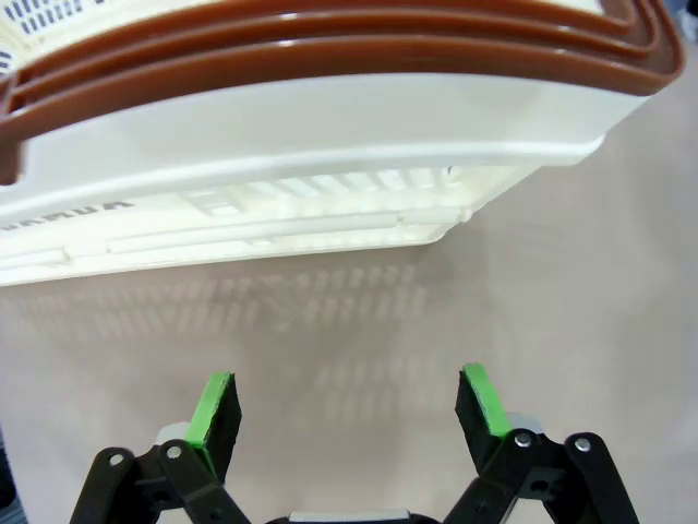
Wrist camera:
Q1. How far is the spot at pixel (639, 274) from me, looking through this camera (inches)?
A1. 10.2in

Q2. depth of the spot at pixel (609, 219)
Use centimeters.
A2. 26.4cm

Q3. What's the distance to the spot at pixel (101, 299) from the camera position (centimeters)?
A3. 24.5cm

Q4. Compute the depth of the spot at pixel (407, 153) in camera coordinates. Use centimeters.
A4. 8.6cm

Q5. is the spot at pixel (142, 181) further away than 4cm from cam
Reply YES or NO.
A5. YES

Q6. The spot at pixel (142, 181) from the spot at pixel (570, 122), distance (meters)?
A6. 0.098m

